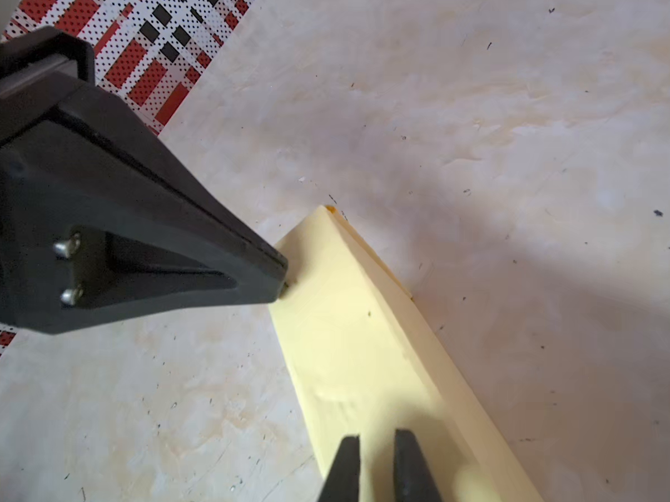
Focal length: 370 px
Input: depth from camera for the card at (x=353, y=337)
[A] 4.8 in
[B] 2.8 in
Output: A
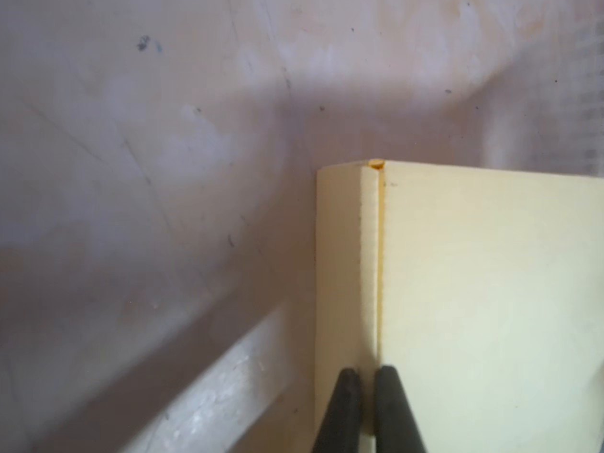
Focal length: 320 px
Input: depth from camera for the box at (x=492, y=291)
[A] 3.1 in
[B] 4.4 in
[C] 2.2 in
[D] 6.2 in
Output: B
